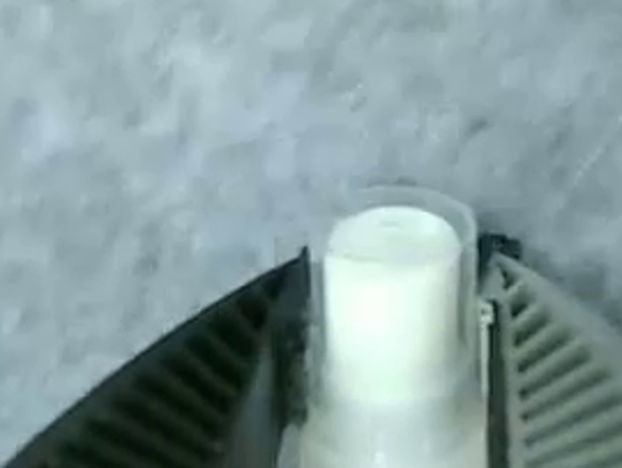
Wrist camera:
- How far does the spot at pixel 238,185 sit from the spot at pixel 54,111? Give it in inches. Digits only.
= 0.9
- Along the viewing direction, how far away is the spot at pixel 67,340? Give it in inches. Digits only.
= 5.1
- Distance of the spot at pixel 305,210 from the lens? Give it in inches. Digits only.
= 4.6
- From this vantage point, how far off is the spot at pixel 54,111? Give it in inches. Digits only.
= 4.5
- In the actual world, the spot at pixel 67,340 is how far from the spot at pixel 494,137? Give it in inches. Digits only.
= 2.3
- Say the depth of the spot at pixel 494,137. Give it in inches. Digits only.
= 4.4
